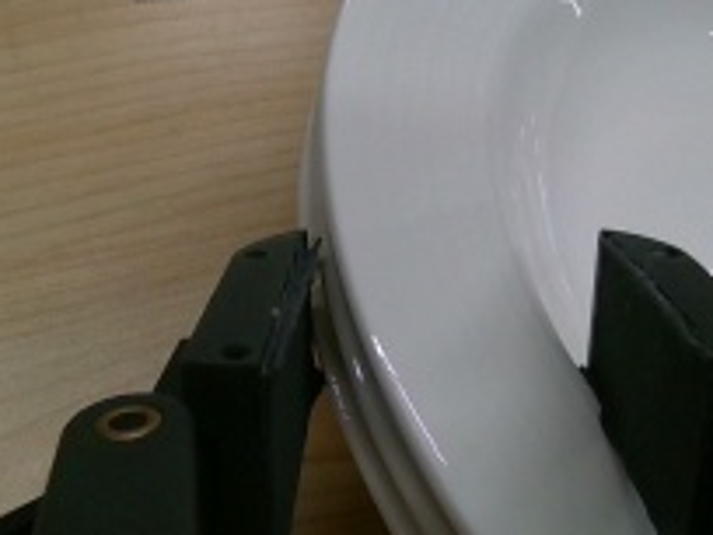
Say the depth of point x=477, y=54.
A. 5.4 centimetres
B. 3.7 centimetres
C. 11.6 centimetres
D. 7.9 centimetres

C

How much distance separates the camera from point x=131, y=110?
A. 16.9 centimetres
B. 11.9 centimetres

A

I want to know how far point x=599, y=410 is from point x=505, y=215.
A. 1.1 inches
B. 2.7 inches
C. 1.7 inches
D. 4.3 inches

A

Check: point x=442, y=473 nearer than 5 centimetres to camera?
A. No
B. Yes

A

